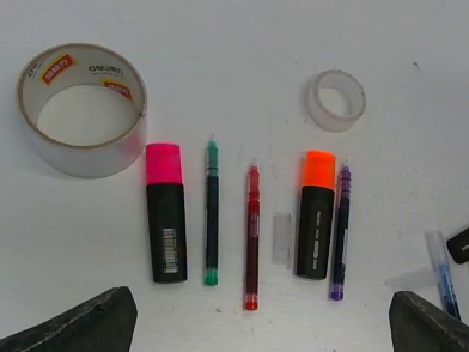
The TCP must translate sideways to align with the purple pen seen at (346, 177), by 6.2 cm right.
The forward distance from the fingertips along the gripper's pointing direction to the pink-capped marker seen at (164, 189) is 16.7 cm.
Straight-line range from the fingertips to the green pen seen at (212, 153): 24.5 cm.
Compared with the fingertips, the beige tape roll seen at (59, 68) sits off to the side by 15.4 cm left.
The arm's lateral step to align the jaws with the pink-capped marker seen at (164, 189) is 7.8 cm left.
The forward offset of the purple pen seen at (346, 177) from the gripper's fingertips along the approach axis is 21.5 cm.
